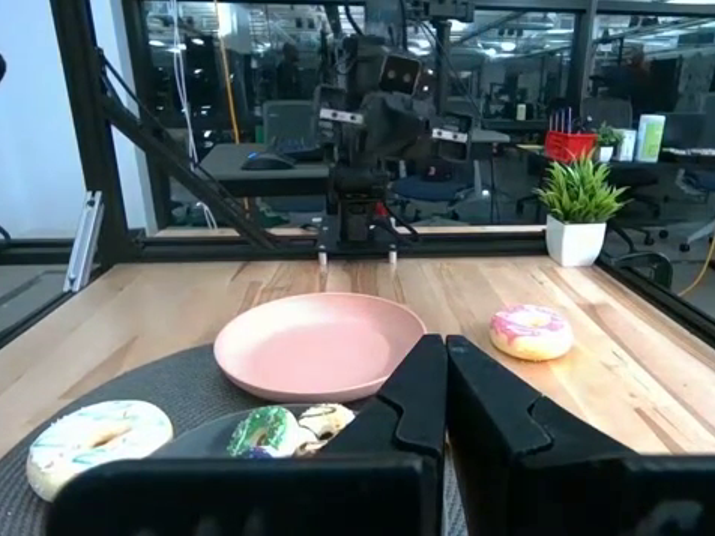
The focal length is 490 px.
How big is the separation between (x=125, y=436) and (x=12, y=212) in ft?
9.248

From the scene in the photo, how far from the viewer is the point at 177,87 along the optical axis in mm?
3555

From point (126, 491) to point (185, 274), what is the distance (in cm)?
72.0

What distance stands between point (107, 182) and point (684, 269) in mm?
3064

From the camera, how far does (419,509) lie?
0.116 ft

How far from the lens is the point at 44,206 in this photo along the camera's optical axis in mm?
2708

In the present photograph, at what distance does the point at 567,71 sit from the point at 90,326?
355.3 centimetres

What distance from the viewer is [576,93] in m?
3.244

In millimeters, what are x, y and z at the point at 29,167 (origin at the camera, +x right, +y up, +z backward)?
(-1674, 516, -2632)

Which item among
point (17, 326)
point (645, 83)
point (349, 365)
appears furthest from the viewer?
point (645, 83)

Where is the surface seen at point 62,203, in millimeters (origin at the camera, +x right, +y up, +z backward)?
(-1587, 349, -2762)

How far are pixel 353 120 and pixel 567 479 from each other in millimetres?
506

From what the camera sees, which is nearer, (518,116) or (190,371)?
(190,371)

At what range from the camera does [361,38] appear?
0.563 metres

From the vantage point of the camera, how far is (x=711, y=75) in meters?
3.227

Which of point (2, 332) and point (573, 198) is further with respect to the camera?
point (573, 198)

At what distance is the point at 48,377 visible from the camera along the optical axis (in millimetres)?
464

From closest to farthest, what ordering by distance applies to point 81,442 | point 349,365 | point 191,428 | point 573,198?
point 81,442, point 191,428, point 349,365, point 573,198

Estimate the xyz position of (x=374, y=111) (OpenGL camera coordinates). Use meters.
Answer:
(0.019, 0.161, -0.503)

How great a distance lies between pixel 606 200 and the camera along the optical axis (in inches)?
26.85

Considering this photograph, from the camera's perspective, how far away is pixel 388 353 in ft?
1.547

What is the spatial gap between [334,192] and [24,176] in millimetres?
2546
